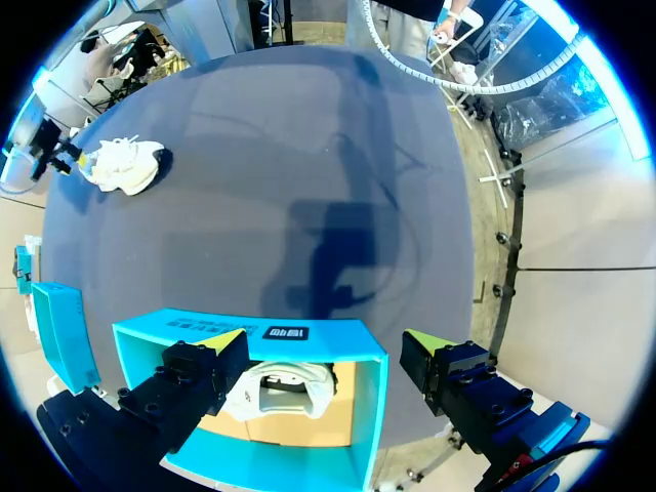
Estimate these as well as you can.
the spot at pixel (x=445, y=128) to the blue shoebox seen at (x=338, y=332) straight line:
46 cm.
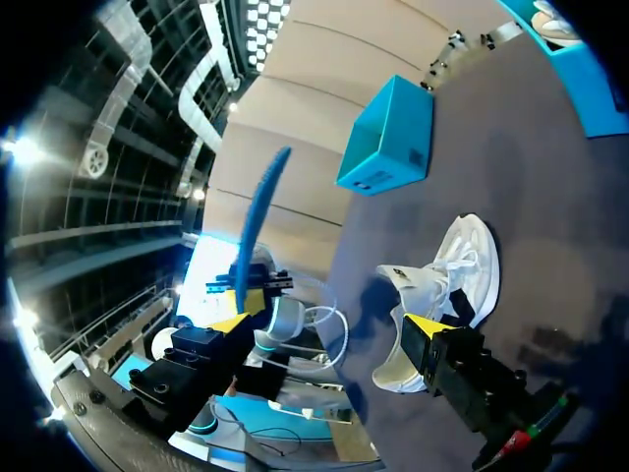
the shoe seen at (x=447, y=280) to the spot at pixel (x=229, y=281) straight line:
30 cm.
